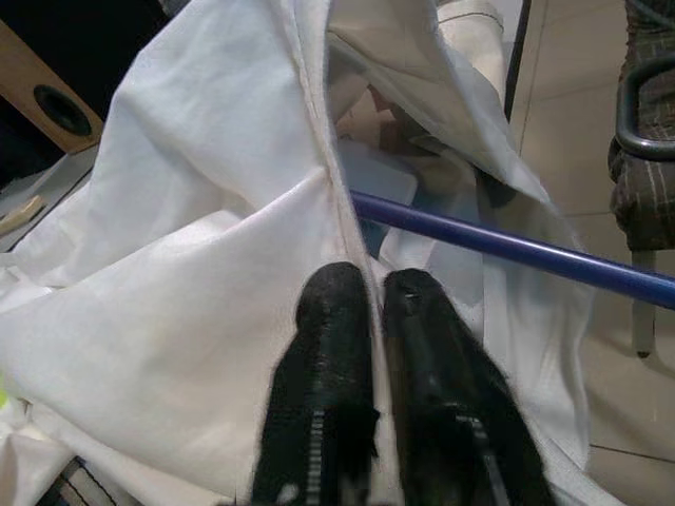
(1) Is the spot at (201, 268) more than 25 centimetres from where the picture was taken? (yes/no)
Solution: No.
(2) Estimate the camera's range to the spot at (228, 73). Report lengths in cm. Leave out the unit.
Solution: 13.1
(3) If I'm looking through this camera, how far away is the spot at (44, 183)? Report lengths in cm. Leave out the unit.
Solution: 90.0
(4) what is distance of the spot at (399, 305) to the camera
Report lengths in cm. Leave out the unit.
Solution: 8.1
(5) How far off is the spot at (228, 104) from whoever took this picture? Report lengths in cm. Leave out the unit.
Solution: 12.9
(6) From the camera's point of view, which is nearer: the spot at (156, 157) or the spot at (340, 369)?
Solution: spot at (340, 369)
